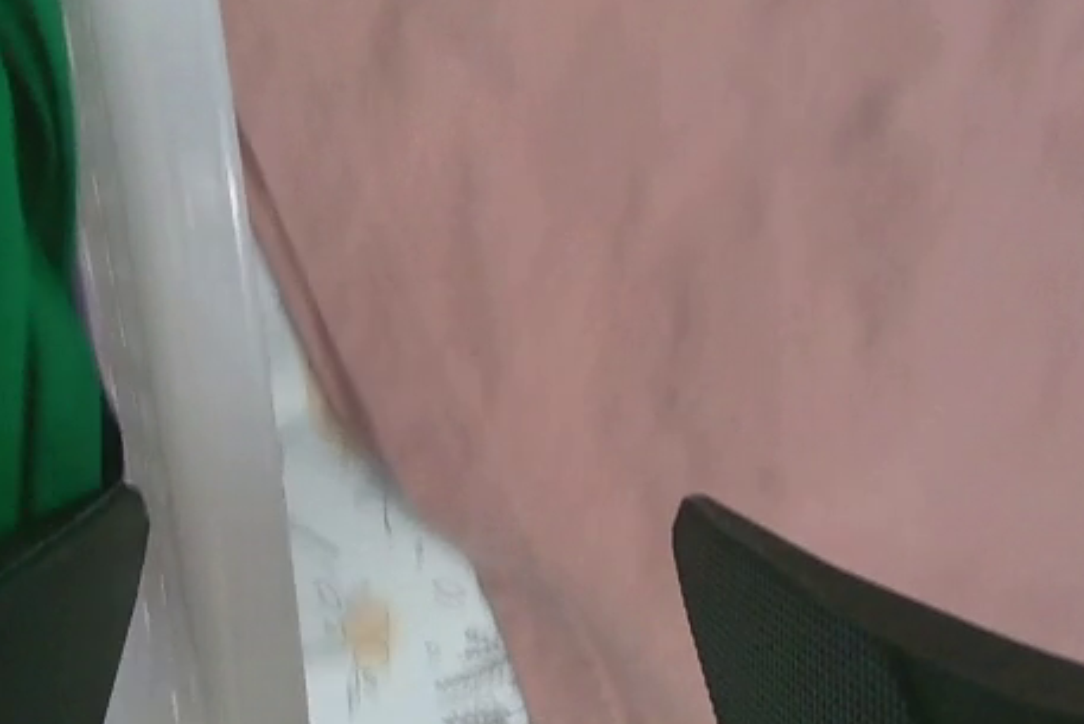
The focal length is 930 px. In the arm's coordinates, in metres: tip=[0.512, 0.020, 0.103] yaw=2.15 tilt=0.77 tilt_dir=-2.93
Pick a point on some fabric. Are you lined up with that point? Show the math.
Fabric: pixel (734, 167)
Spot straight below the gripper: (296, 419)
Offset right in the picture ≈ 0.119 m
Offset up in the picture ≈ 0.063 m
Picture right, in the arm's axes = (cos(yaw), sin(yaw)) = (cos(2.15), sin(2.15)) = (-0.547, 0.837)
Picture up, in the arm's axes = (-sin(yaw), cos(yaw)) = (-0.837, -0.547)
Move = offset right * picture right + offset up * picture up = 0.119 * (-0.547, 0.837) + 0.063 * (-0.837, -0.547) = (-0.118, 0.065) m
Goal = tip + move = (0.512, 0.020) + (-0.118, 0.065) = (0.394, 0.085) m
Distance to move = sqrt((-0.118)^2 + 0.065^2) = 0.135 m
Lined up (within 0.02 m)? 0.135 >= 0.02, so no
